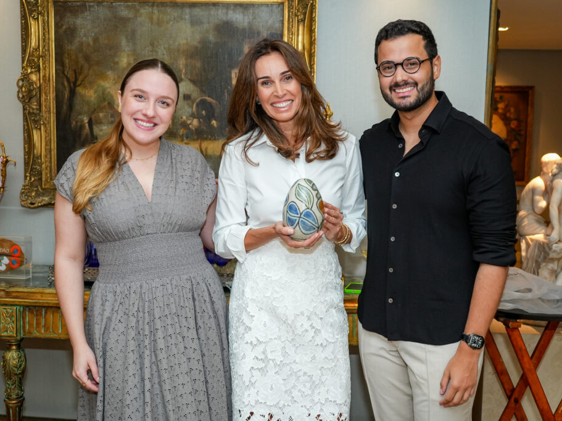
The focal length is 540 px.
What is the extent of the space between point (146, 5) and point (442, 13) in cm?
147

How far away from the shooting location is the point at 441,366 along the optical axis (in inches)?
61.5

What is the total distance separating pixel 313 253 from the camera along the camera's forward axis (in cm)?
172

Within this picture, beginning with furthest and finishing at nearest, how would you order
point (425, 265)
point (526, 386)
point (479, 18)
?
point (479, 18), point (526, 386), point (425, 265)

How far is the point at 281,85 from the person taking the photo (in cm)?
171

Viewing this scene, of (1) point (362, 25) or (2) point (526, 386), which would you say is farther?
(1) point (362, 25)

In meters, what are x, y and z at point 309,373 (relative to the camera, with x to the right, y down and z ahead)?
(0.09, 0.51, 1.67)

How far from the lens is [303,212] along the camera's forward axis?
1507 mm

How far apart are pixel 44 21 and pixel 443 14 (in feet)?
6.62

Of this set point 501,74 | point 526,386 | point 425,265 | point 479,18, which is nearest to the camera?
point 425,265

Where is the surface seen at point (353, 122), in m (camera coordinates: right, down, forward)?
(0.37, -0.45, 2.76)

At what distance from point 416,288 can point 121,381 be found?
0.93 meters

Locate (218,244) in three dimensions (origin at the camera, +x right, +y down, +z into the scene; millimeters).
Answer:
(-204, 110, 1743)

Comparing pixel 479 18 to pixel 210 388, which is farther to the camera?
pixel 479 18

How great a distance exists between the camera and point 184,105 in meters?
2.73

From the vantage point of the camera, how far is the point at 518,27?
564cm

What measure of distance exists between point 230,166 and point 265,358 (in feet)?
2.04

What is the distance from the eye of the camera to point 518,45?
263 inches

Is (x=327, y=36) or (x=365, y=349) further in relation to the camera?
(x=327, y=36)

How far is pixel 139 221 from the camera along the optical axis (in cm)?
166

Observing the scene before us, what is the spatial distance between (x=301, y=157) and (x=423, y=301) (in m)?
0.59

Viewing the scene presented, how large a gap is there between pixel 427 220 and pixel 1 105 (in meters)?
2.41

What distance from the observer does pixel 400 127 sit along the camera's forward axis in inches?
67.2
